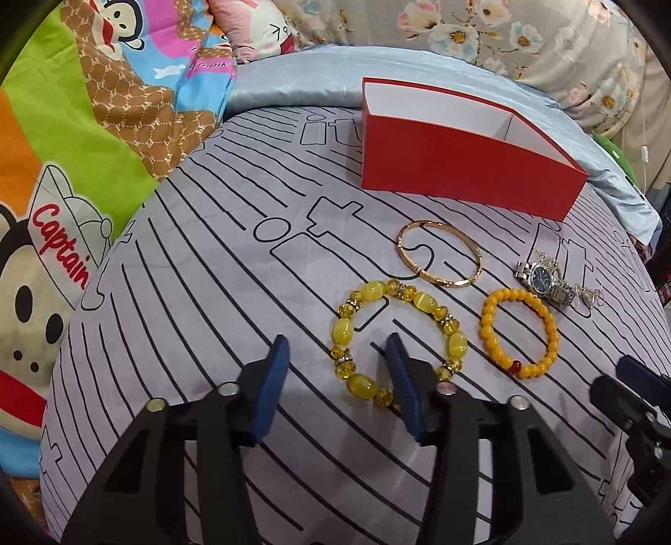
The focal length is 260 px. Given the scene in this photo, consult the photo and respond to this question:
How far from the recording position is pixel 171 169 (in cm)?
29.5

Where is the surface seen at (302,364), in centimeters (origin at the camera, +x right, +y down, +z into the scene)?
(-1.6, 4.5, 12.0)

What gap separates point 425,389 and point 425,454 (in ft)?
0.159

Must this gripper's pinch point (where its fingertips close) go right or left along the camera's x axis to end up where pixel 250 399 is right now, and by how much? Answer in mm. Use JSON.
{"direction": "left", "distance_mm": 26}

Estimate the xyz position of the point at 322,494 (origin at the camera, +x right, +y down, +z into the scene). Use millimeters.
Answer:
(-6, 97, 81)

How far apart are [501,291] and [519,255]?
0.164 feet

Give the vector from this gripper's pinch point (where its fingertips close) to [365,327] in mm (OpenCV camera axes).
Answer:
(16, -6, 2)

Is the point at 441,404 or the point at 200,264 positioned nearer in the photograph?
the point at 441,404

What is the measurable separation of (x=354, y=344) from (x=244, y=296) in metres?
0.067

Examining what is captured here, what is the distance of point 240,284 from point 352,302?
67 mm

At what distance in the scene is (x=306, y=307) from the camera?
138mm

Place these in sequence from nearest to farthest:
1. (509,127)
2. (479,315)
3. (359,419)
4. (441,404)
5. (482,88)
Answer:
1. (441,404)
2. (359,419)
3. (479,315)
4. (509,127)
5. (482,88)

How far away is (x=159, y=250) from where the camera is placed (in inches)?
6.34

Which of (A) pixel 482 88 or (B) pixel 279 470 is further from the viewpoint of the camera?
(A) pixel 482 88

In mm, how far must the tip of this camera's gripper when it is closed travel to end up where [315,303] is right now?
23

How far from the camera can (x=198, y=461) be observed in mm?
43

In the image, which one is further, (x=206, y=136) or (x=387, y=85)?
(x=206, y=136)

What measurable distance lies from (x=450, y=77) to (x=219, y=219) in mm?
738

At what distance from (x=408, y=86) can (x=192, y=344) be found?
1.180ft

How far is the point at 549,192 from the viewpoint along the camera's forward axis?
0.171 meters

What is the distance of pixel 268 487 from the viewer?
8.2 cm

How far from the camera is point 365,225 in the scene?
17.7cm

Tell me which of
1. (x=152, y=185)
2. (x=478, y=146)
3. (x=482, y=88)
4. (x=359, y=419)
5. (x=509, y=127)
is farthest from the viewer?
(x=482, y=88)

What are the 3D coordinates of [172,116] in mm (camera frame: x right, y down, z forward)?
(-253, -242, 287)

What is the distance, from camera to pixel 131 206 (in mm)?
198

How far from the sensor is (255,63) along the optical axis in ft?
1.798

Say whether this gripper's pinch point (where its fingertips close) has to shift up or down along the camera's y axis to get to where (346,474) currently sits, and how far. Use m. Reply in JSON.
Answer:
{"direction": "down", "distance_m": 0.054}
